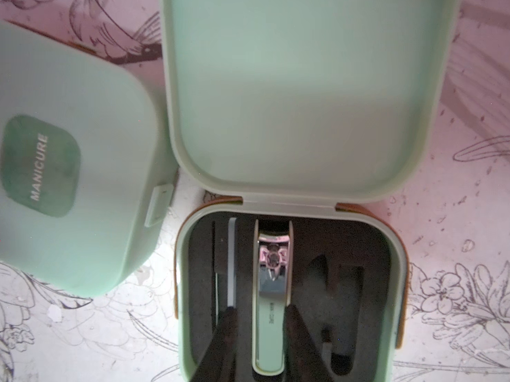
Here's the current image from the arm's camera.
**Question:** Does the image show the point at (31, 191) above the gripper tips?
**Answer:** yes

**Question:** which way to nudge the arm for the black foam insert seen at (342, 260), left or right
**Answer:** right

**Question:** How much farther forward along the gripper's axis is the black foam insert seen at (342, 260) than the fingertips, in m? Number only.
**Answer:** 0.020

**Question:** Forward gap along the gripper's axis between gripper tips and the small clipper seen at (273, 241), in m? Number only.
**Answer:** 0.018

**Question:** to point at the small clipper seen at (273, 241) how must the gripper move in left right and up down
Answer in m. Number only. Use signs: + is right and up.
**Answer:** (+0.005, +0.023)

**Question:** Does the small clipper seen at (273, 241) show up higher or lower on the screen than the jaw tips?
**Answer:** higher

